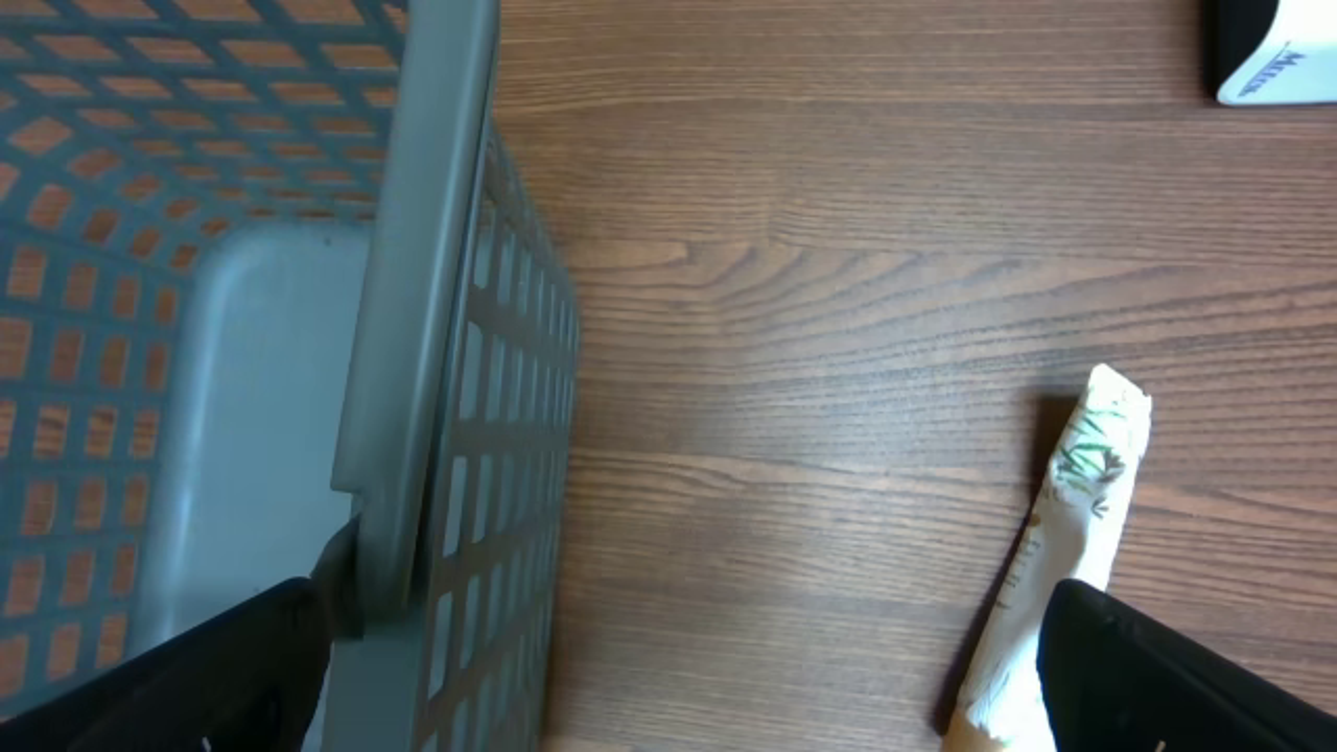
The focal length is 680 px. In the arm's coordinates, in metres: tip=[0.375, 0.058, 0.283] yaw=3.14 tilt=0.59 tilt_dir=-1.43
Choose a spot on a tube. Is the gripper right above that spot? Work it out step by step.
Tube: pixel (1079, 512)
Where the gripper would land: (717, 503)
Error right in the image ≈ 0.174 m
Error up in the image ≈ 0.000 m
Image right, in the arm's axes = (cos(yaw), sin(yaw)) = (cos(3.14), sin(3.14)) = (-1.000, 0.002)
Image up, in the arm's axes = (-sin(yaw), cos(yaw)) = (-0.002, -1.000)
Move = error right · image right + error up · image up = 0.174 · (-1.000, 0.002) + 0.000 · (-0.002, -1.000) = (-0.174, 0.000) m
Goal = tip + move = (0.375, 0.058) + (-0.174, 0.000) = (0.201, 0.058) m
Length of the move = √((-0.174)² + 0.000²) = 0.174 m
Lined up (within 0.02 m)? 0.174 ≥ 0.02, so no
